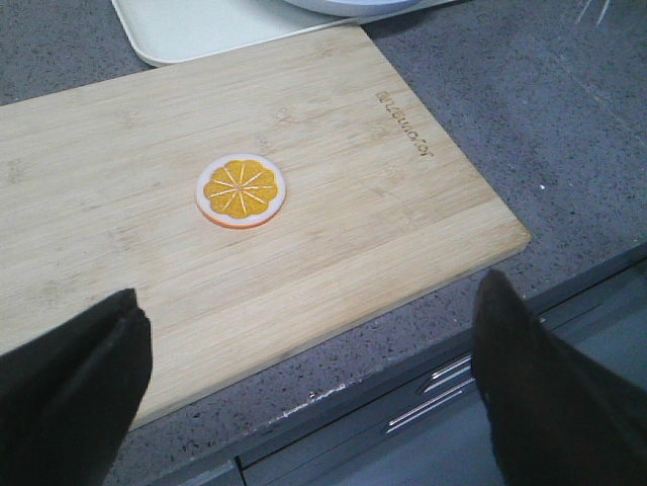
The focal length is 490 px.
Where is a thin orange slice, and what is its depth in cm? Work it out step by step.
Position in the image: (241, 186)
Edges: (196, 191), (285, 191)
Size in the image = 285 - 196 = 89 px
True size ≈ 5.6 cm
Depth = focal length * true size / size in the image = 490 * 5.6 / 89 = 30.8 cm
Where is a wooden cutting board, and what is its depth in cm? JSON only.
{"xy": [389, 217], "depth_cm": 31.8}
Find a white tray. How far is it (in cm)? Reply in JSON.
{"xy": [167, 30], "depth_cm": 41.9}
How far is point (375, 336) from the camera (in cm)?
28.5
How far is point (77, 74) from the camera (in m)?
0.38
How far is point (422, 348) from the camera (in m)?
0.28
